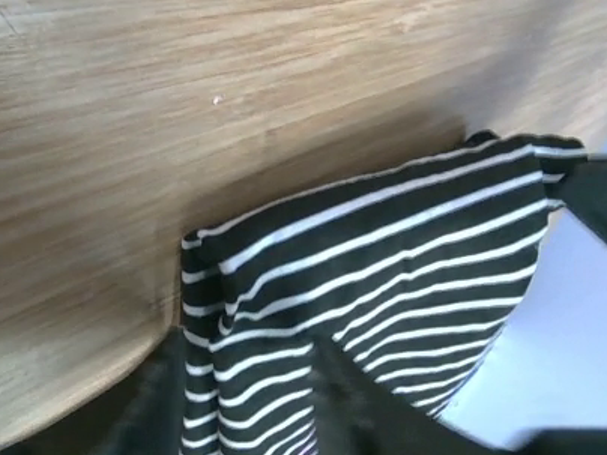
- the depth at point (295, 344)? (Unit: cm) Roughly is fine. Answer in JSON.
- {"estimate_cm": 16}
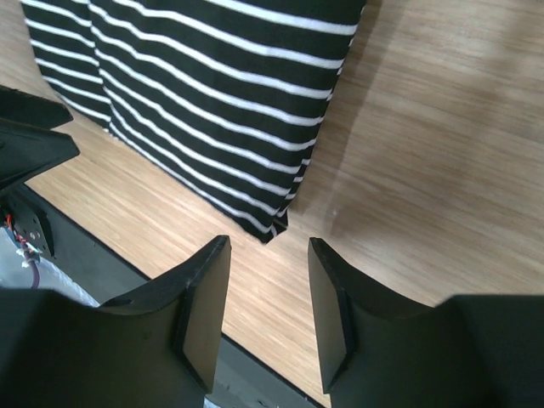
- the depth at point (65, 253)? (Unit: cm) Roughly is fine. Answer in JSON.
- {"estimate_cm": 37}
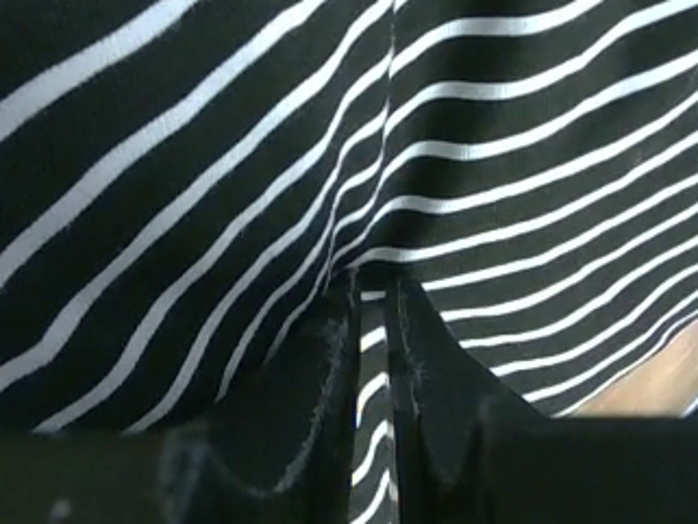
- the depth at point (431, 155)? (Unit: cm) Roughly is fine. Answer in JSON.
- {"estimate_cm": 14}
